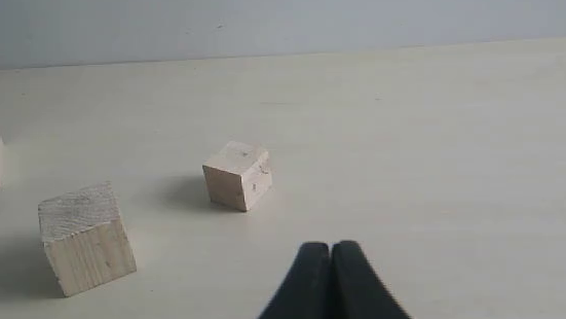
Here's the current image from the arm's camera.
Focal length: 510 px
A robot computes the horizontal offset from the small wood cube at (238, 175) to the medium wood cube at (85, 237) in image pixels, with x increasing rightward. Is that offset positive or negative?
negative
If I put my fingers on the right side of the small wood cube at (238, 175), from the camera's view, are they between the small wood cube at (238, 175) and the medium wood cube at (85, 237)?
no
